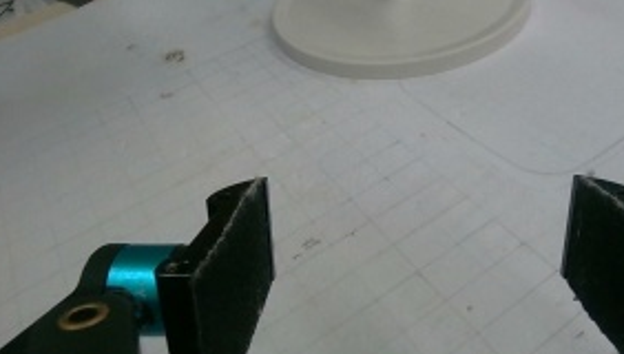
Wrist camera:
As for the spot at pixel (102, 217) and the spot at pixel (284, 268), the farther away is the spot at pixel (102, 217).
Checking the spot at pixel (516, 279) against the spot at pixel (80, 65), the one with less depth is the spot at pixel (516, 279).
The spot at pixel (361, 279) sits 22 centimetres from the camera.
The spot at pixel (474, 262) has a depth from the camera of 21 centimetres.
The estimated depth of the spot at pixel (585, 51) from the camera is 30 centimetres.
